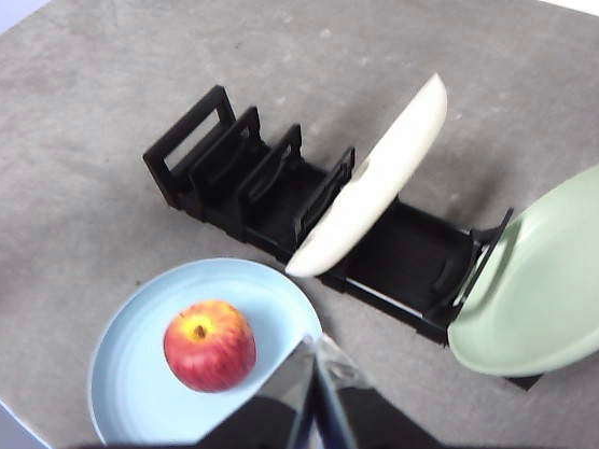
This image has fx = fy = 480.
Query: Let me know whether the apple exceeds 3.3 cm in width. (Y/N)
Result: Y
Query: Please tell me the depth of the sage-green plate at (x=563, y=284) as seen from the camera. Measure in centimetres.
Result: 36.2
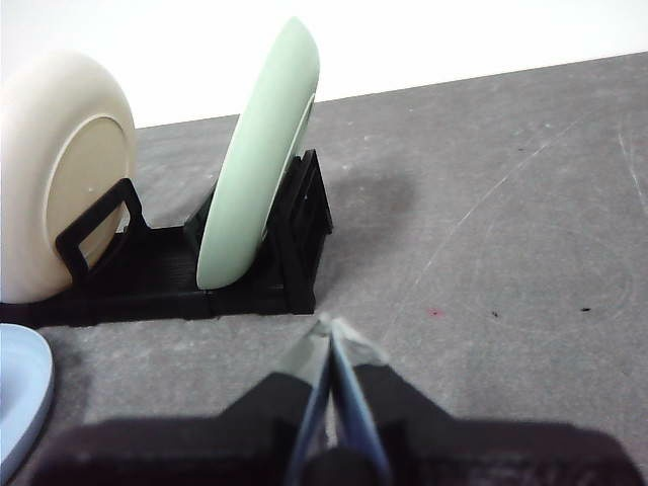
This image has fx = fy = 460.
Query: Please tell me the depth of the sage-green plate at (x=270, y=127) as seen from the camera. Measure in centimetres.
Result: 24.5
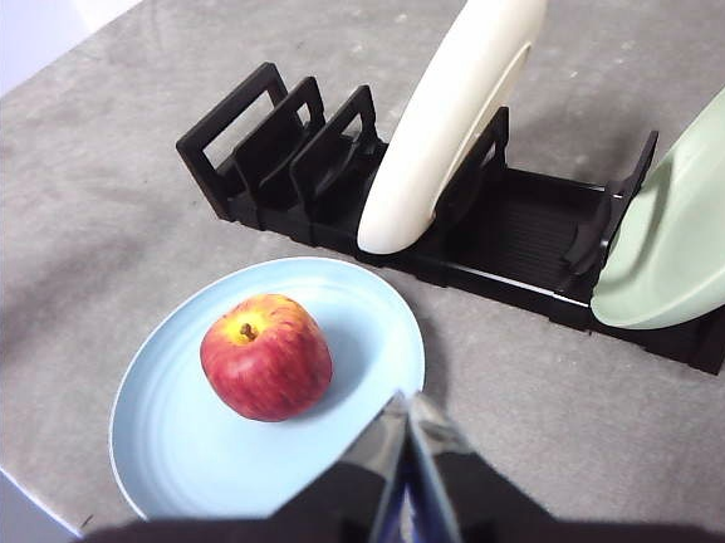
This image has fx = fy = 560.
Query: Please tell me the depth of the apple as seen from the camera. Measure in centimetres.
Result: 30.7
